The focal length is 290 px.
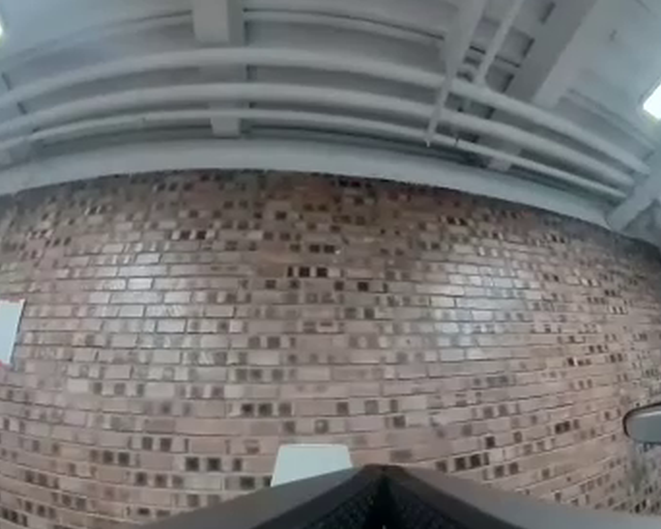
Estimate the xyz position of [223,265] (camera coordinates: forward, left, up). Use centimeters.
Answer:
(121.4, 44.4, 0.4)

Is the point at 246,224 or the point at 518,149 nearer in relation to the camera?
the point at 246,224

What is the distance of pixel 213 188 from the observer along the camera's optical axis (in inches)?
57.10

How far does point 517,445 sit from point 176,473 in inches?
50.42

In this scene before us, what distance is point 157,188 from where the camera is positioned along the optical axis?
143.7 centimetres

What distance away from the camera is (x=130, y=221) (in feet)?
4.316

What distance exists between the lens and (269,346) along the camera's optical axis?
104.0 cm

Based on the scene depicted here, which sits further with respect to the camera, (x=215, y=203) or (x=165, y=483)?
(x=215, y=203)

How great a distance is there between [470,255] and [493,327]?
38.8 cm

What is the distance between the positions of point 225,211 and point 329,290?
2.068 feet

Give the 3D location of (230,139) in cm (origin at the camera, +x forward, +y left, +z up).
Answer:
(166.6, 57.5, 72.1)

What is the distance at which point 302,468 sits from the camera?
1.509 ft

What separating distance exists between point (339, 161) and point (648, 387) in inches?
90.83

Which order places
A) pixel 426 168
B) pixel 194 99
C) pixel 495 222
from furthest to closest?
1. pixel 426 168
2. pixel 495 222
3. pixel 194 99

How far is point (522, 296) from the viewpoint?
126.2 centimetres

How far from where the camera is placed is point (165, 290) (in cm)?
113.3

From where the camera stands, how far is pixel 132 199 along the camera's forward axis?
138.9cm

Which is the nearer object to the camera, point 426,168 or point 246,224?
point 246,224

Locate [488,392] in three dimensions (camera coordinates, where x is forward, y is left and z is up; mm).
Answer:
(986, -631, -509)

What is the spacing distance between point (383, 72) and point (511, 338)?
1.366 m

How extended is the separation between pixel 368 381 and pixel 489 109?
191.5 centimetres

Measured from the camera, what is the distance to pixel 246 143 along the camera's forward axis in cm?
165.4

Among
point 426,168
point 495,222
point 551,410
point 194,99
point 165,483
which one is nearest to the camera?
point 165,483
